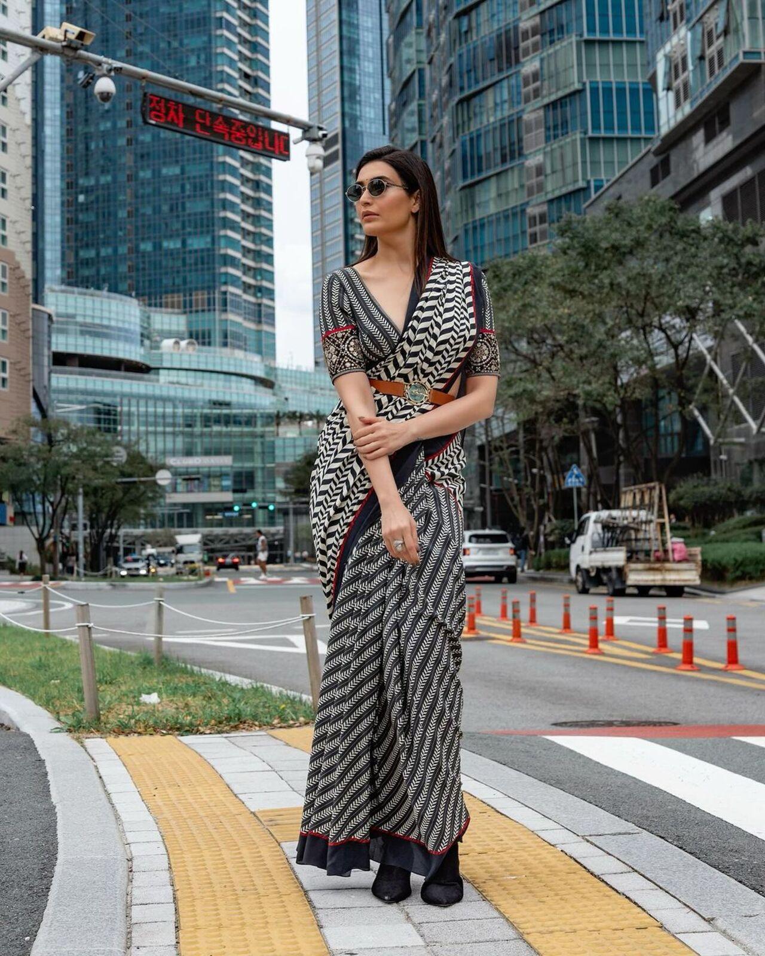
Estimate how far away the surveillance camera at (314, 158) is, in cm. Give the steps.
Endpoints: (312, 141), (317, 173)
True span ~ 40.1 cm
Span in pixels = sqrt((317 - 312)**2 + (173 - 141)**2) = 32 px
Focal length ~ 1230 px
Distance = focal length * true span / span in pixels = 1230 * 40.1 / 32 = 1541.3 cm
